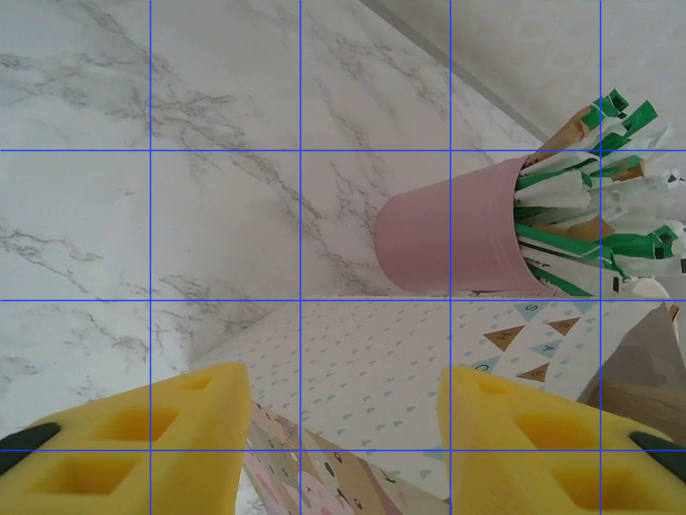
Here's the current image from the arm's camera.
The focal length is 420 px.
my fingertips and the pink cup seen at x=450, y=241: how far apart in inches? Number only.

10.5

